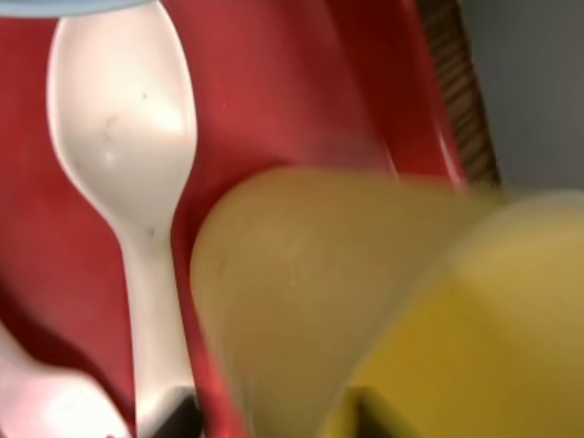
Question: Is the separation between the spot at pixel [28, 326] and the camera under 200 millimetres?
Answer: yep

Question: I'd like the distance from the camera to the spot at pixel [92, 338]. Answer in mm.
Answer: 133

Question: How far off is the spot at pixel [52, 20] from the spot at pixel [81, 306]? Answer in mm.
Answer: 70

